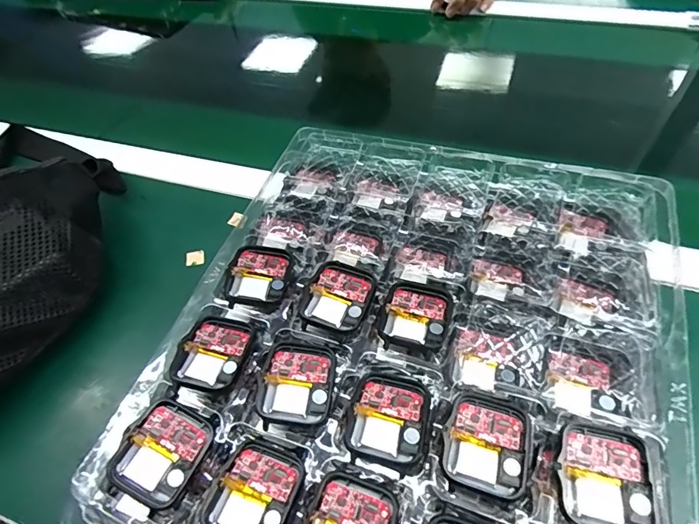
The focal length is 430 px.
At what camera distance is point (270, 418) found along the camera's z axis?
21.5 centimetres

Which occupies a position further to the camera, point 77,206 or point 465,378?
point 77,206

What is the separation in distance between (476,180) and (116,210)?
1.065ft

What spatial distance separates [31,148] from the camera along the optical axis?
1.612 feet

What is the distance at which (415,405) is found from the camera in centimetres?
22.0

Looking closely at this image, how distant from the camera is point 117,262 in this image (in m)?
0.363

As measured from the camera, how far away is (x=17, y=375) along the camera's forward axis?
1.020 feet

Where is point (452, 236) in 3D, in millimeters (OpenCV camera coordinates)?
(69, -17, 288)

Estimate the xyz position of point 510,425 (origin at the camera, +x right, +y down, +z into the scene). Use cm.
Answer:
(7.8, 7.9, 21.2)

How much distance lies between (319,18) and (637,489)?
1151 millimetres

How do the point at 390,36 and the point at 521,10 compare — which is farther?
the point at 390,36

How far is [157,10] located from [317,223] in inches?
30.72

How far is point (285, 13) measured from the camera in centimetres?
102.5

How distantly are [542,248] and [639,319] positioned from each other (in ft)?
0.216

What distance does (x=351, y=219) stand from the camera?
0.996ft

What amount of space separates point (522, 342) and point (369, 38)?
43.27 inches

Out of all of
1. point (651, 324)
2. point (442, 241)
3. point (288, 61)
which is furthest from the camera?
point (288, 61)

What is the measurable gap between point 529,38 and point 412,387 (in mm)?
647

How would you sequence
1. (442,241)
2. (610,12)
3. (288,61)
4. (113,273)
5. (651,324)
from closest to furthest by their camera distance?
1. (651,324)
2. (442,241)
3. (113,273)
4. (610,12)
5. (288,61)

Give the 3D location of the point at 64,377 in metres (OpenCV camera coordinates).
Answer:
(-0.215, 0.087, 0.328)

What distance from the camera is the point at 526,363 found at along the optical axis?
0.234 m

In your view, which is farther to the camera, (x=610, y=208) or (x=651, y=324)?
(x=610, y=208)

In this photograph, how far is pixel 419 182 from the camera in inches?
12.55
